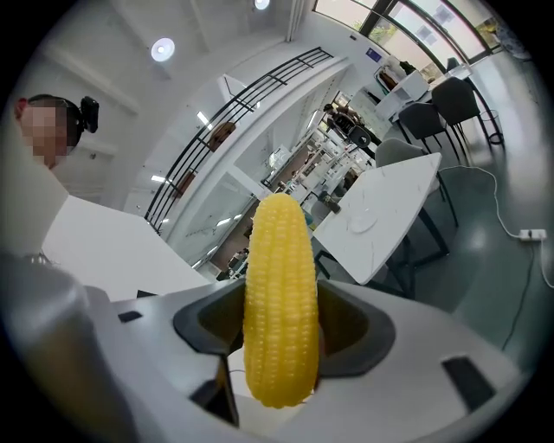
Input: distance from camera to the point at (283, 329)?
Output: 78 millimeters
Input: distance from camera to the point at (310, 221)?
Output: 2646 millimeters
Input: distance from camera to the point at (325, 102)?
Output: 4287 millimeters
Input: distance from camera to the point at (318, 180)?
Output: 2858 millimeters
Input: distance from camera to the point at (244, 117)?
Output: 2780 millimeters
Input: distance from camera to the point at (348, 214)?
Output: 774 millimeters
